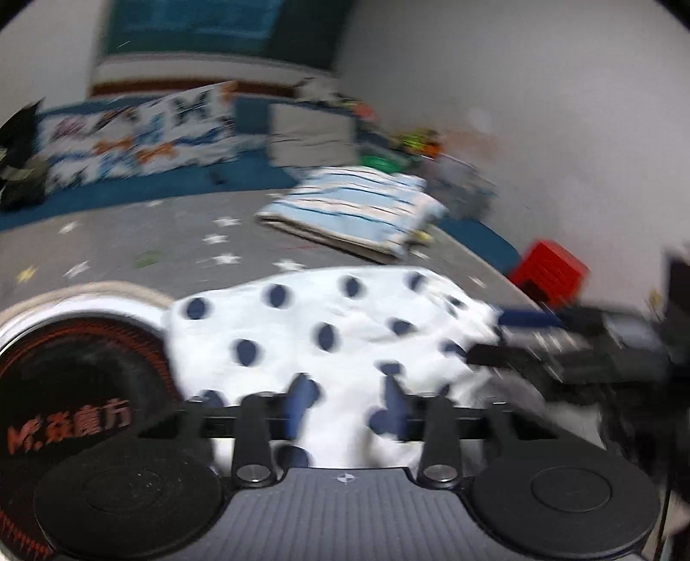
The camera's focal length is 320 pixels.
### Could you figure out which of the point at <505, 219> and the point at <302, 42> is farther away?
the point at <302, 42>

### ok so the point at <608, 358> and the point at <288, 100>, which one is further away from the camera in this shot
the point at <288, 100>

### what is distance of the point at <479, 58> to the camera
1.40 m

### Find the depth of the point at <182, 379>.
0.18 m

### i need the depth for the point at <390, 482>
0.06 m

